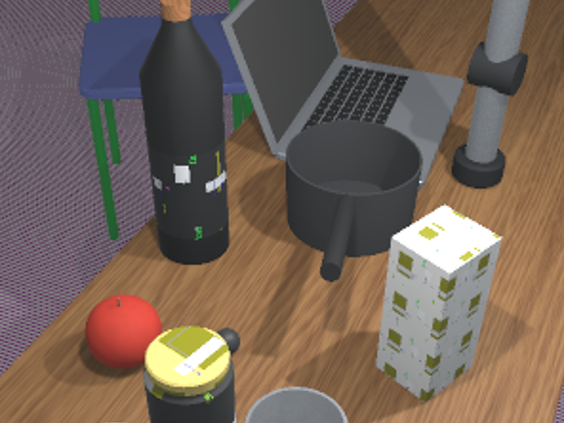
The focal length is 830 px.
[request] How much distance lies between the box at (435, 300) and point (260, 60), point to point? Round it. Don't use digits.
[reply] Fifty-three centimetres.
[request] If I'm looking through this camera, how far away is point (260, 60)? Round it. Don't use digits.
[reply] One hundred eighteen centimetres.
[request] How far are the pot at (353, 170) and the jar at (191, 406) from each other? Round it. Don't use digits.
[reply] Fifty-five centimetres.
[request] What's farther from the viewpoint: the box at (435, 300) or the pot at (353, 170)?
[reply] The pot.
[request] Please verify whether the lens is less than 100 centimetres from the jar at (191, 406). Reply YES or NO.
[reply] YES.
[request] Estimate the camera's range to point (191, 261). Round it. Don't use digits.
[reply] One hundred one centimetres.
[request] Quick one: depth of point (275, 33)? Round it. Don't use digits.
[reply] One hundred twenty-three centimetres.
